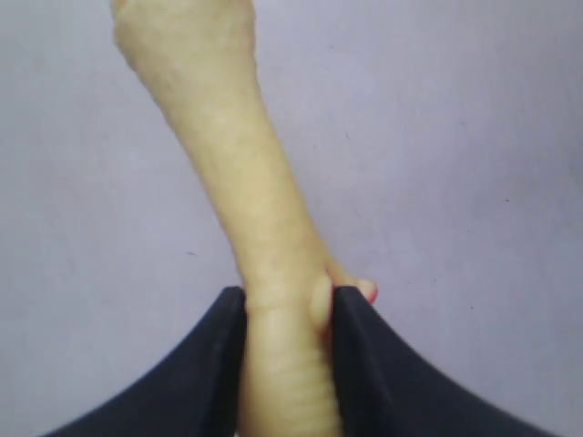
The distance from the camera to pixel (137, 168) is twenty-five centimetres.
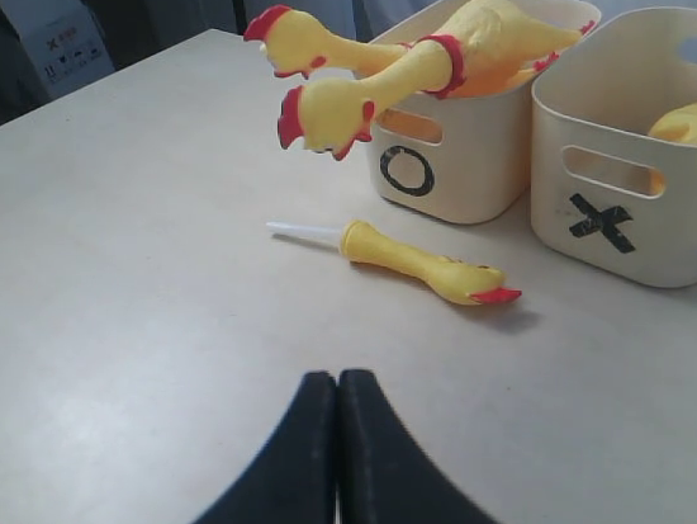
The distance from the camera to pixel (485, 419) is forty-five centimetres.
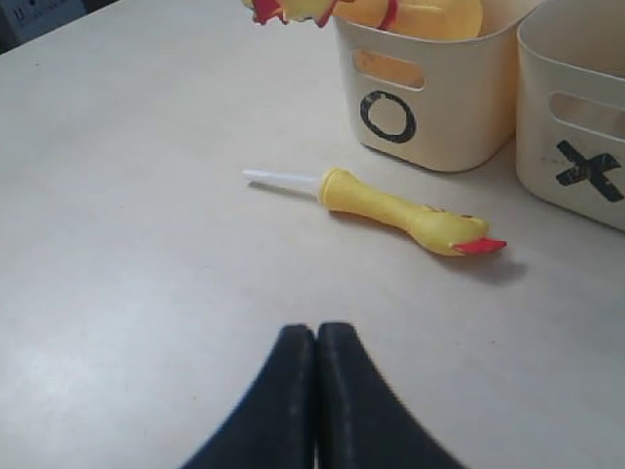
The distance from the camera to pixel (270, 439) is eight centimetres.
